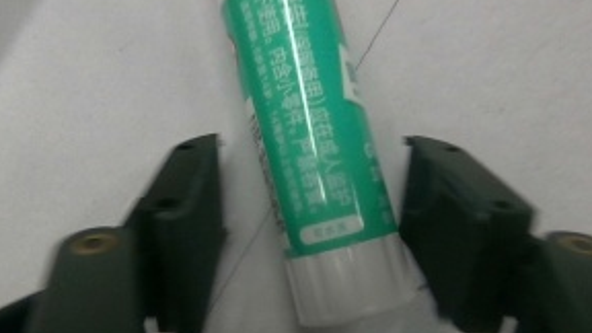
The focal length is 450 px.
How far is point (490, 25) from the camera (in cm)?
11.5
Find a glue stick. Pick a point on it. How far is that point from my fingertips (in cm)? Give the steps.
Where the fingertips would meet: at (303, 194), depth ≈ 10.8 cm
Glue stick: at (352, 280), depth ≈ 8.4 cm
Ahead = object depth - fingertip depth = 8.4 - 10.8 = -2.4 cm
Right of the fingertips ≈ 0.8 cm
Down from the fingertips ≈ 1.7 cm
Total distance = sqrt(ahead^2 + right^2 + down^2) = sqrt((-2.4)^2 + 0.8^2 + 1.7^2) = 3.0 cm
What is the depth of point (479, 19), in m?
0.115
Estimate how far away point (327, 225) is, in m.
0.085
